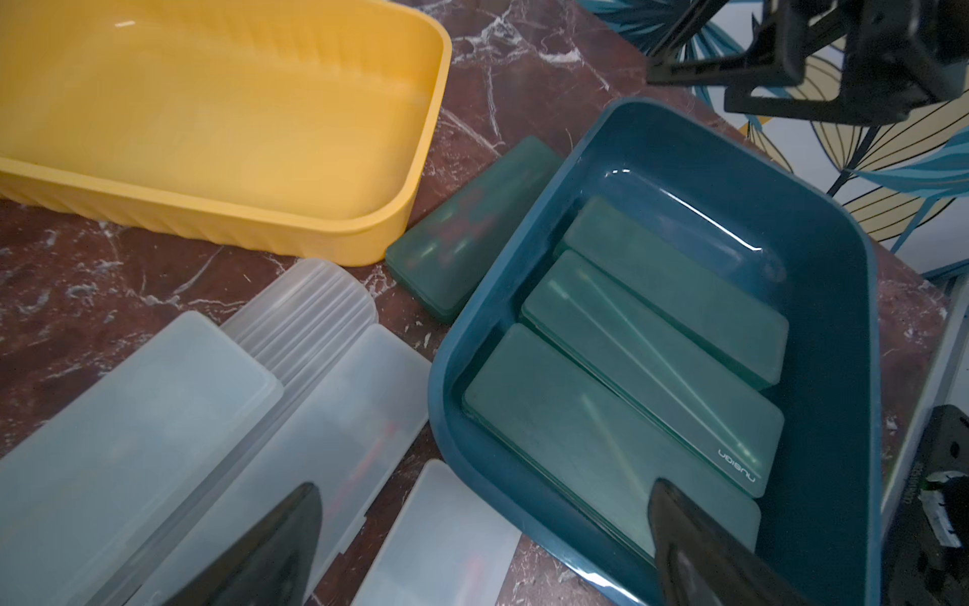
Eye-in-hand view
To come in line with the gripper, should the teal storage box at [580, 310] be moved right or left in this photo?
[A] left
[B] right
[A]
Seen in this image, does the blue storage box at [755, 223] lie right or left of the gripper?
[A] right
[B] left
[A]
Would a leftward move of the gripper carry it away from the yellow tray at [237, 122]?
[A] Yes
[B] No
[B]
